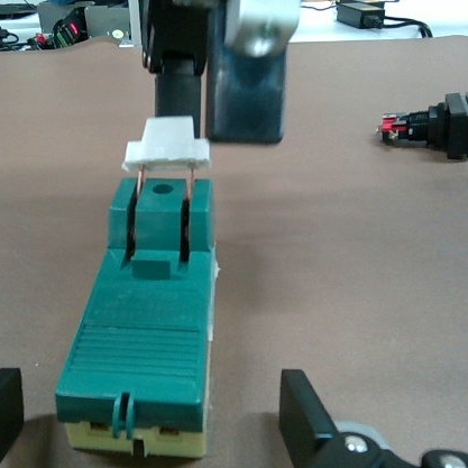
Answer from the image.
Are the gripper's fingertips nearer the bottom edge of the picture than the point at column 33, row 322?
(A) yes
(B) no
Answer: (A) yes
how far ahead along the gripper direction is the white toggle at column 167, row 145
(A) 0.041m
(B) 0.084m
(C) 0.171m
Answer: (A) 0.041m
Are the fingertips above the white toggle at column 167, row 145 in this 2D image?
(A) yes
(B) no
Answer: (B) no
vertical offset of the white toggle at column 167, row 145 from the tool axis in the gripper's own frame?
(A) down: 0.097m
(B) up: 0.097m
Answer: (B) up: 0.097m
